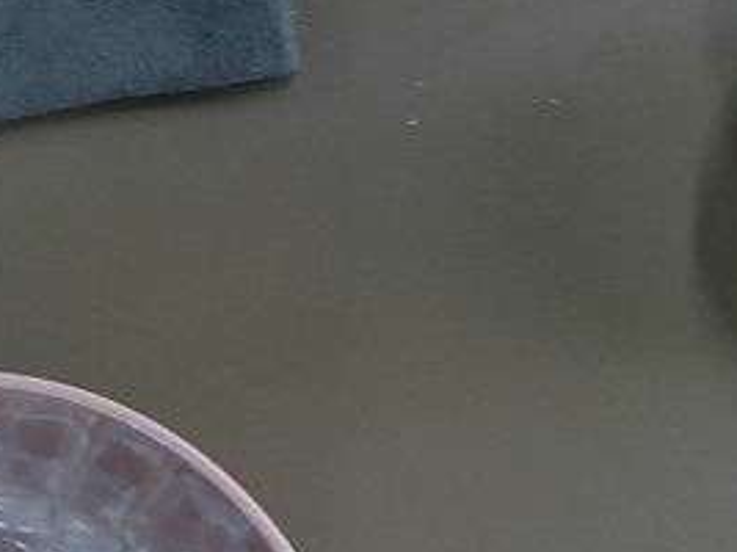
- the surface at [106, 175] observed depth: 41.7 centimetres
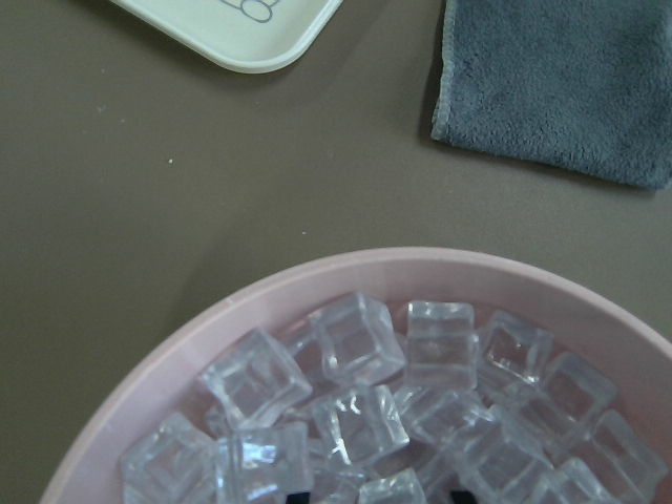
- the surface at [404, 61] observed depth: 25.9 centimetres
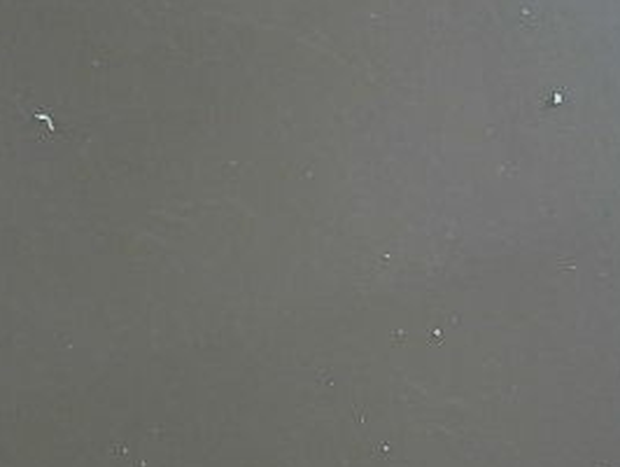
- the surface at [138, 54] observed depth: 37.5 centimetres
